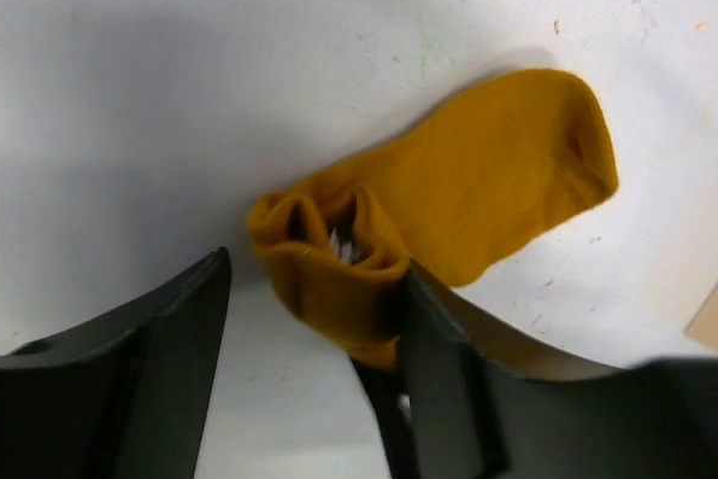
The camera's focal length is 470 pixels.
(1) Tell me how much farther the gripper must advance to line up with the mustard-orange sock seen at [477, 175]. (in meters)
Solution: Projected onto the approach axis, the distance from the fingertips to the mustard-orange sock seen at [477, 175] comes to 0.047 m.
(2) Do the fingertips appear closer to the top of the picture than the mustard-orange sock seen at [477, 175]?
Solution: No.
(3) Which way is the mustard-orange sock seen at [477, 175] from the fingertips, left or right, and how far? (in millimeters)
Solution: Compared with the fingertips, the mustard-orange sock seen at [477, 175] sits off to the side by 63 mm to the right.
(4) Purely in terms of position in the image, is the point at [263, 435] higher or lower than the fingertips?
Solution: The point at [263, 435] is lower in the image.
